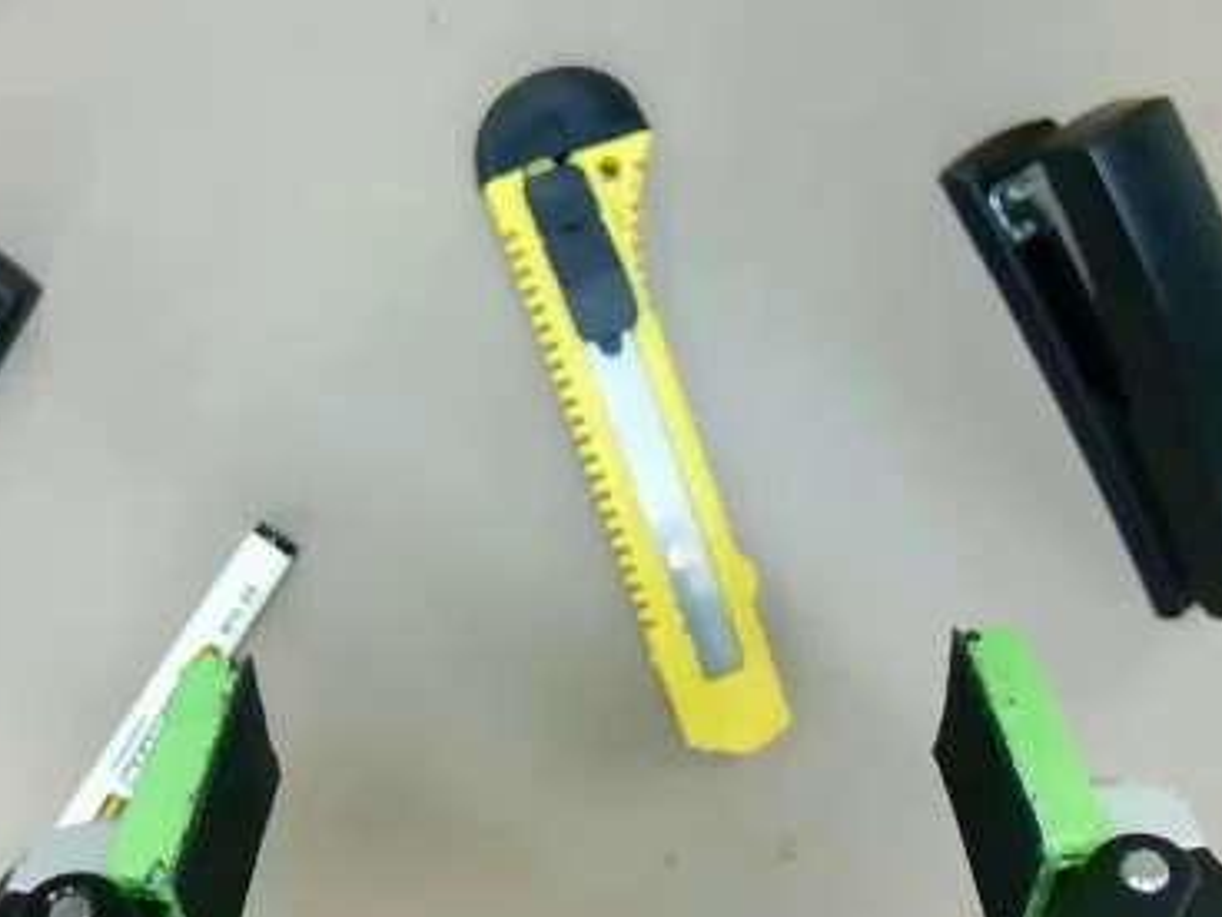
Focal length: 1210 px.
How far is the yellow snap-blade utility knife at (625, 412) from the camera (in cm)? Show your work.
Real size: about 14.4 cm
Opposite edges: (544, 71), (706, 749)
Apparent size = sqrt((706 - 544)^2 + (749 - 71)^2) = 697 px
Depth = focal length * real size / apparent size = 1210 * 14.4 / 697 = 25.0 cm
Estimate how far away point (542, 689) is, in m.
0.24
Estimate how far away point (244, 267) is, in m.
0.24
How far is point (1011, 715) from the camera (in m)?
0.11
